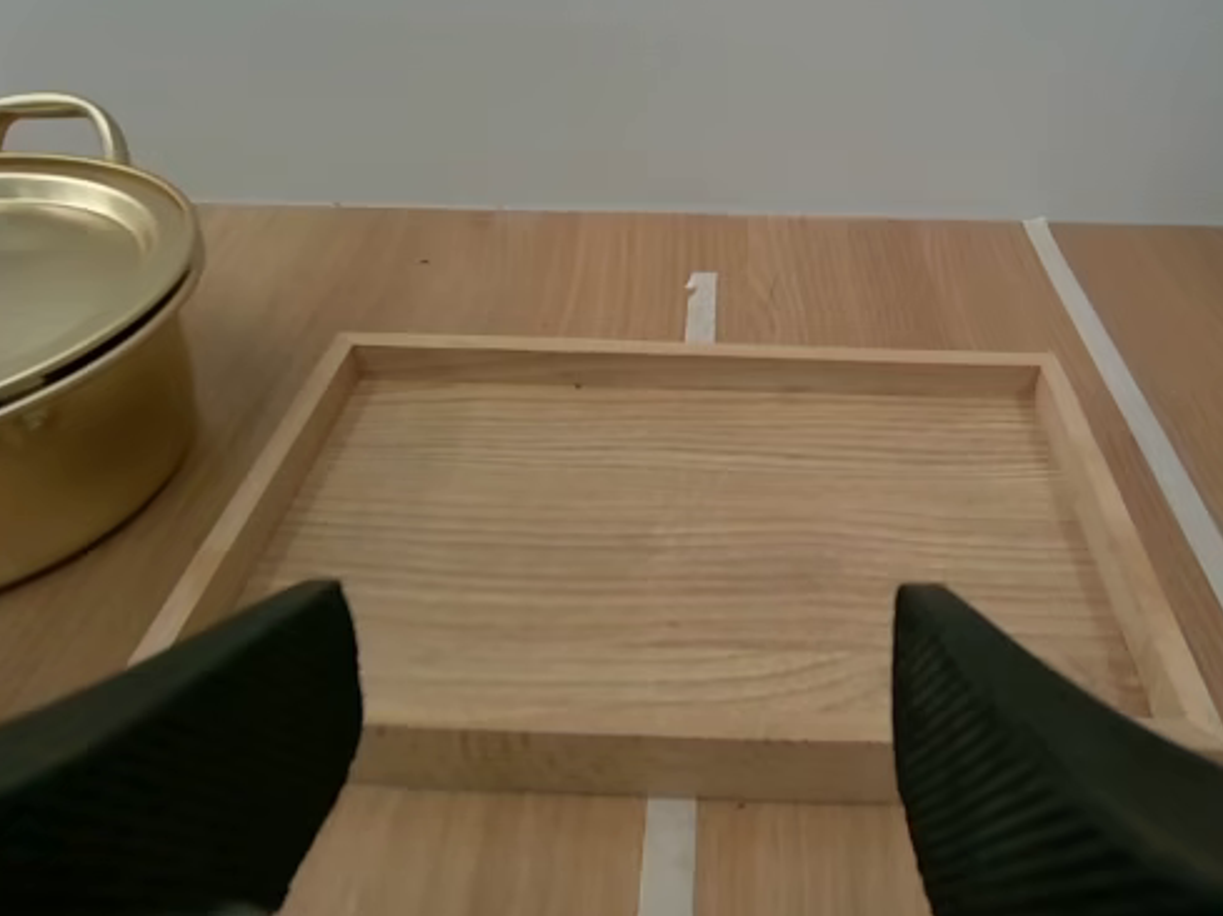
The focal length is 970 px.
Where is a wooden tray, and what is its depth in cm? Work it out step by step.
Position in the image: (619, 561)
Edge pixels: (199, 555), (1159, 585)
Apparent span = √((1159 − 199)² + (585 − 555)²) = 960 px
Physical span ≈ 25.9 cm
Distance from the camera = focal length × physical span / apparent span = 970 × 25.9 / 960 = 26.2 cm
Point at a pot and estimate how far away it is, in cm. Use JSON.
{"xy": [63, 261], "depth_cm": 29.6}
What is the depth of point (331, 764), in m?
0.107
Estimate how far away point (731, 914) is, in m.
0.207
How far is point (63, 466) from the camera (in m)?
0.268
